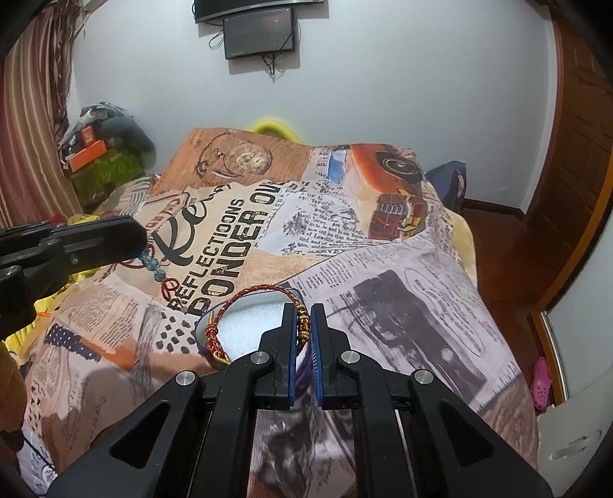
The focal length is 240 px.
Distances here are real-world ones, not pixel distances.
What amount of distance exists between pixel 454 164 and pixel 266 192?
4.116ft

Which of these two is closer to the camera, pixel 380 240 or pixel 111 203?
pixel 380 240

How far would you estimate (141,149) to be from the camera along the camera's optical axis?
130.8 centimetres

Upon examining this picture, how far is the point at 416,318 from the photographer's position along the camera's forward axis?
0.668 feet

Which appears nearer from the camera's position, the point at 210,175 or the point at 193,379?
the point at 193,379

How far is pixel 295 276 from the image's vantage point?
270 mm

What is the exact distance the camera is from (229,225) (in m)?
0.340

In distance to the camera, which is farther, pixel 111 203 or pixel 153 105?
pixel 153 105

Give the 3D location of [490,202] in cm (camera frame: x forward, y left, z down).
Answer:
(136.2, -149.3, -40.0)

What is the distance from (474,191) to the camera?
1341 mm

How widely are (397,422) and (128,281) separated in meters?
0.306

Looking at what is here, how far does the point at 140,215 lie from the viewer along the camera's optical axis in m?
0.486

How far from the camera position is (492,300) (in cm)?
88.6

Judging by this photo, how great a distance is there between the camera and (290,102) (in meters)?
1.159

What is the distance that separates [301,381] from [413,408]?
0.105 m

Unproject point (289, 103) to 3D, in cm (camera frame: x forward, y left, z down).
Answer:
(116.5, 5.3, -86.0)

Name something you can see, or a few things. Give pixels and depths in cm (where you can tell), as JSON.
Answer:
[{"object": "blue beads", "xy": [153, 266]}, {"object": "newspaper-print blanket", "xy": [402, 276], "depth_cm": 24.9}, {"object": "red-and-gold braided bracelet", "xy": [249, 293]}]

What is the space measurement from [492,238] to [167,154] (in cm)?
235.7
